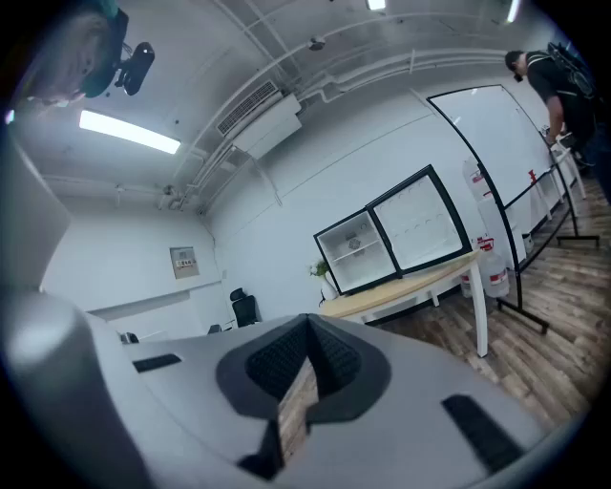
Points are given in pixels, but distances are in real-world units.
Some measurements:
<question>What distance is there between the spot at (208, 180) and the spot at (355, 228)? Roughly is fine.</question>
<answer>Approximately 258 cm</answer>
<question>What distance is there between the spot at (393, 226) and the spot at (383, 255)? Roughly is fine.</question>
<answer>Approximately 34 cm</answer>
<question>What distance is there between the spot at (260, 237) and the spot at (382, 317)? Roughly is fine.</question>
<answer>Approximately 208 cm</answer>
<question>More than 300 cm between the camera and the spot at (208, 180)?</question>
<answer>No</answer>
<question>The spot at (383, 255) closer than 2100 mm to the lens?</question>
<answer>Yes</answer>
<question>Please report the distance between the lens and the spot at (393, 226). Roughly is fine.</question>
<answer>Approximately 70 cm</answer>
